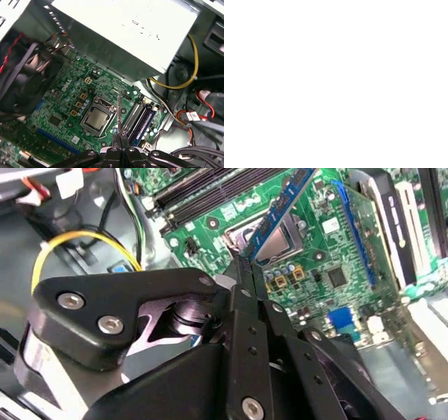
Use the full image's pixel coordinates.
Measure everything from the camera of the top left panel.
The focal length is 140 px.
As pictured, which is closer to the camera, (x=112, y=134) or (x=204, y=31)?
(x=204, y=31)

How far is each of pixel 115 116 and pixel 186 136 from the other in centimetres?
16.2

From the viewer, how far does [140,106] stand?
0.273 metres

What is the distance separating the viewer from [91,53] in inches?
9.38

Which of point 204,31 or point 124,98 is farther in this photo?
point 124,98

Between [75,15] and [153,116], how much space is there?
0.680ft

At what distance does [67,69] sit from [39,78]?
0.099 m

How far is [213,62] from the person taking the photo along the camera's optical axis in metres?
0.238

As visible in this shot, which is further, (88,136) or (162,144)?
(162,144)

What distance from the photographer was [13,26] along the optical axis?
12.6cm

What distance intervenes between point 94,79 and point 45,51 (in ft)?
0.418

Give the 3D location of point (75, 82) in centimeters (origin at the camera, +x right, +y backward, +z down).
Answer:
(-6.8, -26.4, -0.7)

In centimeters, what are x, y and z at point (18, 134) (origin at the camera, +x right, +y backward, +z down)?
(-14.4, -21.3, 7.5)

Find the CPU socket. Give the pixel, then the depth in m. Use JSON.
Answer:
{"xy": [96, 119], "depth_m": 0.264}

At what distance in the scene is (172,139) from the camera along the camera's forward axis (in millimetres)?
294

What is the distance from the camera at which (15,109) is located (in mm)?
173

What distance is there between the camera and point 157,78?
292 mm

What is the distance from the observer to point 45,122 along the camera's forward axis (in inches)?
10.38

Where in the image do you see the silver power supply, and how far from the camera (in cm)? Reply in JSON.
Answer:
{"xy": [119, 31], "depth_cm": 13.6}
